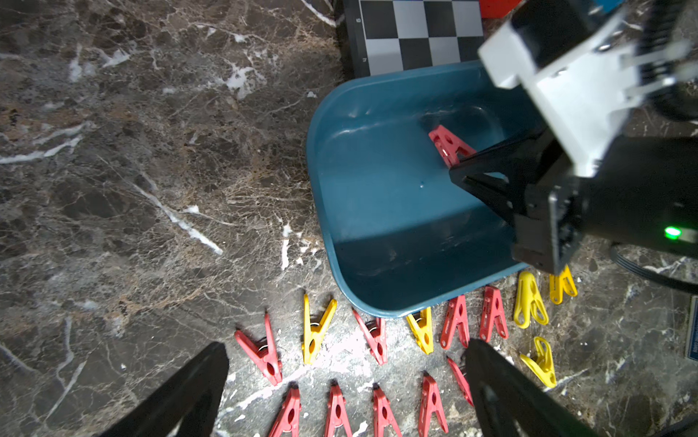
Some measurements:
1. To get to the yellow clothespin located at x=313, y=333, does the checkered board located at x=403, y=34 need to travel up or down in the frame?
down
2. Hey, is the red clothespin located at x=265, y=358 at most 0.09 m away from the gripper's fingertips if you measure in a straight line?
no
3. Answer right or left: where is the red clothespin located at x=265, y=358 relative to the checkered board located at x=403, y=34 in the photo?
left
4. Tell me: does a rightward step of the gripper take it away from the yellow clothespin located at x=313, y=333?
yes
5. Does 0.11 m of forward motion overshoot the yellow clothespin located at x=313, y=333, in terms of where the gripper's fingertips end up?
yes
